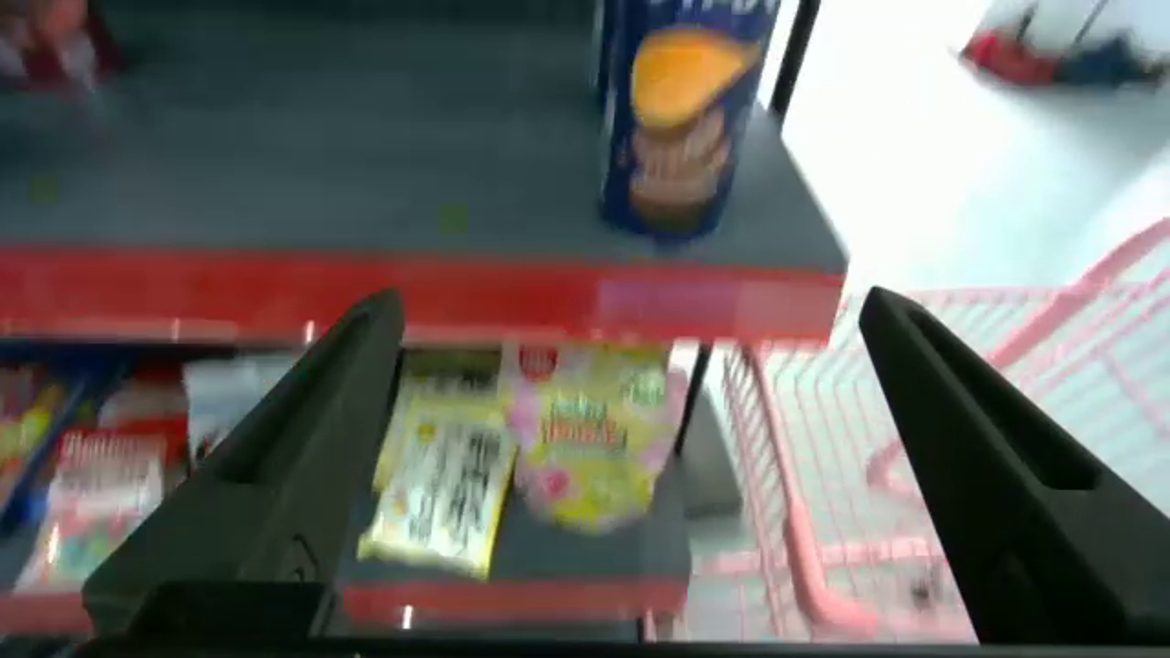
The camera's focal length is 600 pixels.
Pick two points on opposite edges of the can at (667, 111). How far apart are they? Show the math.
Real size ≈ 5.9 cm
Opposite edges: (607, 102), (744, 124)
Apparent size = √((744 - 607)² + (124 - 102)²) = 139 px
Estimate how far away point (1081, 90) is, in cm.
298.4
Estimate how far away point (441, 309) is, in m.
0.291
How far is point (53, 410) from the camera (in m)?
0.660
